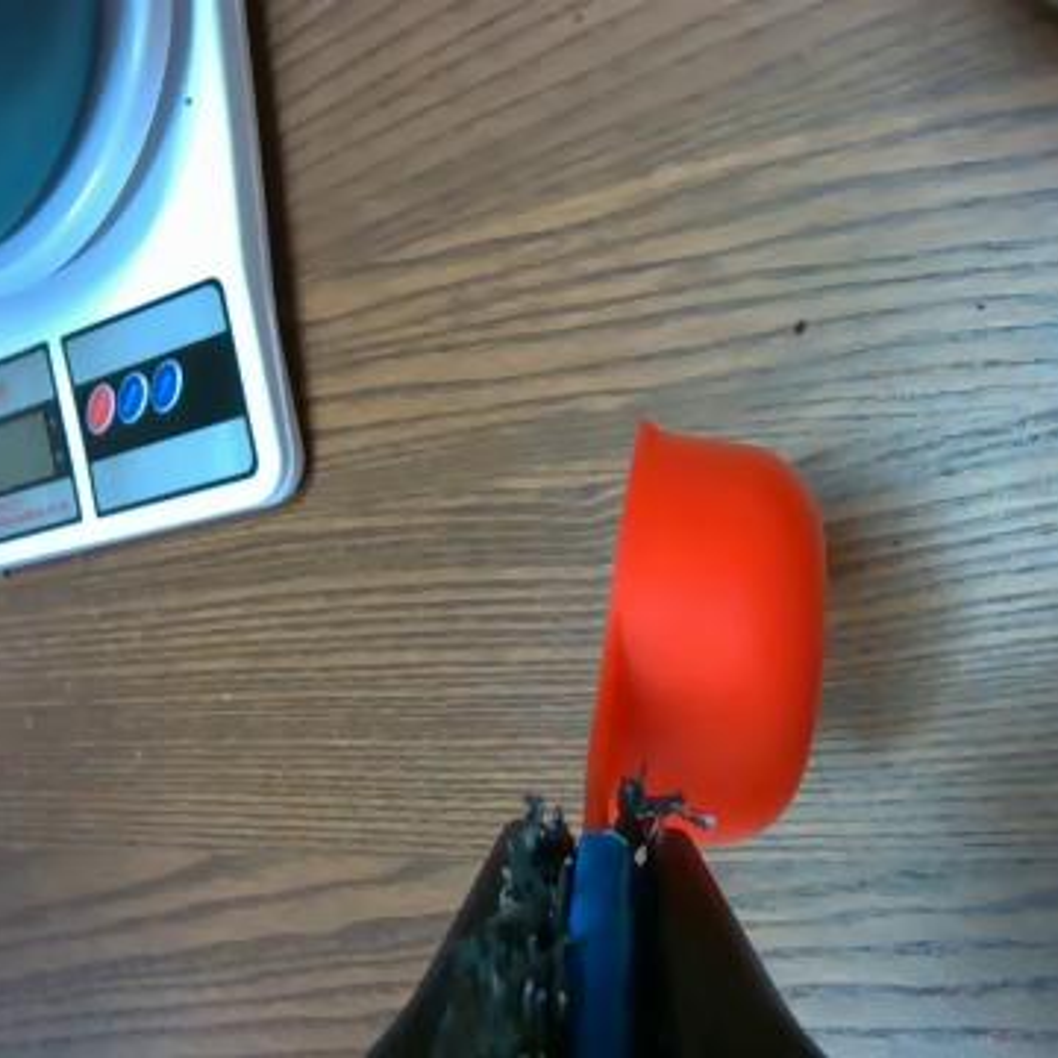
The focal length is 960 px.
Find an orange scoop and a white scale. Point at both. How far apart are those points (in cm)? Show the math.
Orange scoop: at (715, 598), depth ≈ 13.3 cm
White scale: at (110, 430), depth ≈ 28.1 cm
Difference in the image plane ≈ 17.0 cm
Depth difference = 28.1 - 13.3 = 14.8 cm
Total distance = √(difference in the image plane² + depth difference²) = √(17.0² + 14.8²) = 22.5 cm
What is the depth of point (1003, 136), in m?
0.197
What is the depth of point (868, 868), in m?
0.204
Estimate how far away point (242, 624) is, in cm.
28.0
